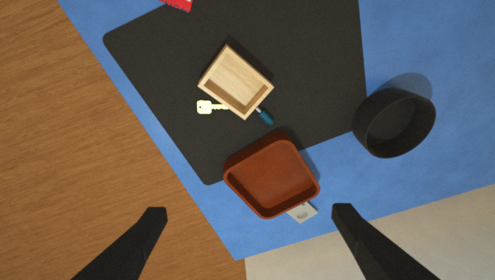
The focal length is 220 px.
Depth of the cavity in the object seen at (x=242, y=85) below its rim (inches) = 0.7
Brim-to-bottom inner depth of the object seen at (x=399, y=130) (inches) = 1.5
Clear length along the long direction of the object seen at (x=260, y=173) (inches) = 5.9
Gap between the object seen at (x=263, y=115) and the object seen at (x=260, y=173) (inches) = 0.8
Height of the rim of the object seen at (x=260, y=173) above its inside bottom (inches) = 0.9
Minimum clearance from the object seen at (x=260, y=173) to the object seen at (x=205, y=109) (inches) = 3.1
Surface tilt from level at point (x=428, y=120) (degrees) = 90
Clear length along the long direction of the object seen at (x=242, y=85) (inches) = 2.8
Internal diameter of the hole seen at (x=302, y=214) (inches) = 1.0
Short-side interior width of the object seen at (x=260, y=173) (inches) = 4.9
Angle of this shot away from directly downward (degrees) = 32
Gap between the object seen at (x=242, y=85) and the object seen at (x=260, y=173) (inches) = 2.3
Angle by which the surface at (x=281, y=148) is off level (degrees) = 0
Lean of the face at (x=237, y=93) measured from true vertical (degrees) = 90
